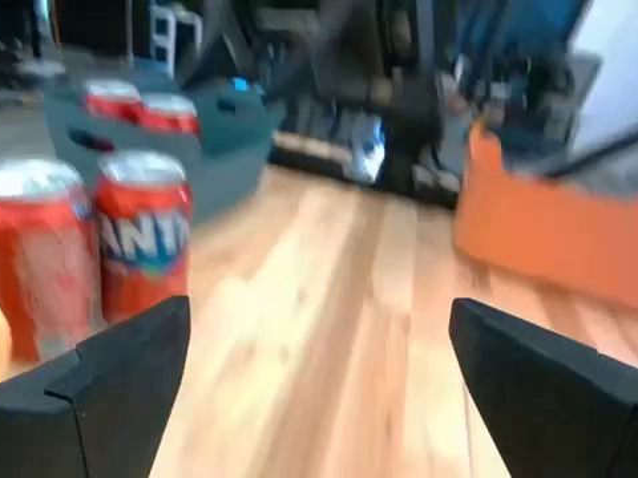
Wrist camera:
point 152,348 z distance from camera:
81mm
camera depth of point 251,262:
440mm
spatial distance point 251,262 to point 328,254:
92mm
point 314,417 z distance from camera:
286mm
